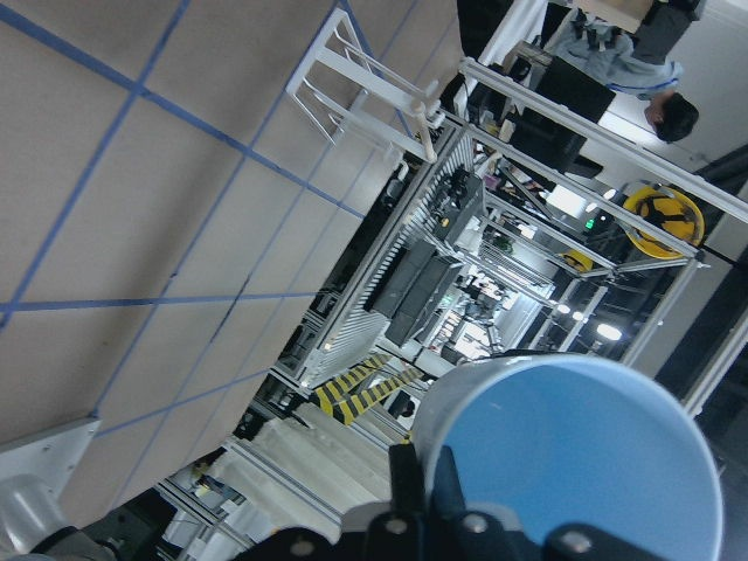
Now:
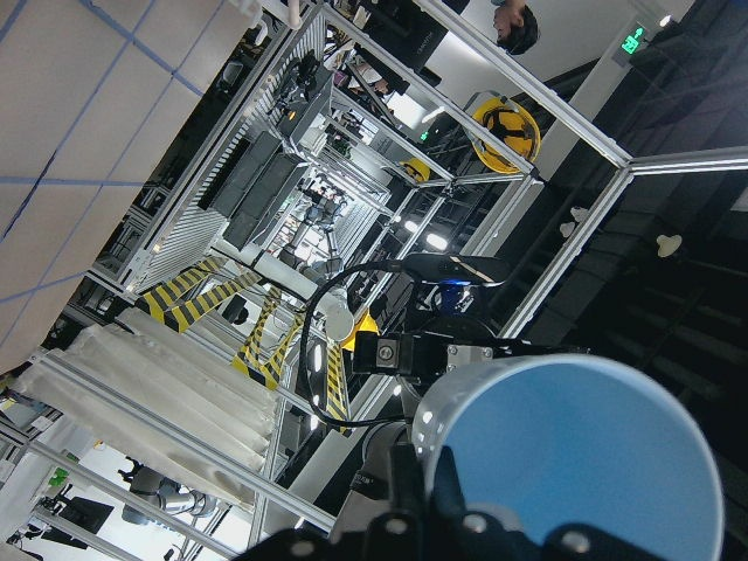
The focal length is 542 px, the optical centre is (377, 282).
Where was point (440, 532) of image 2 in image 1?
on the gripper
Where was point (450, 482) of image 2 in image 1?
on the gripper
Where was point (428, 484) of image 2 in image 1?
on the gripper
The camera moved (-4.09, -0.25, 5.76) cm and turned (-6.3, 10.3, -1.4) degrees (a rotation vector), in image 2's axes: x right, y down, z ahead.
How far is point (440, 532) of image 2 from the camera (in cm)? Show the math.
Same point in image 1: it moves with the camera, so can't triangulate
Estimated depth: about 12.2 cm
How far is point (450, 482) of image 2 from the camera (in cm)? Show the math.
Same point in image 1: it moves with the camera, so can't triangulate
Estimated depth: about 13.4 cm
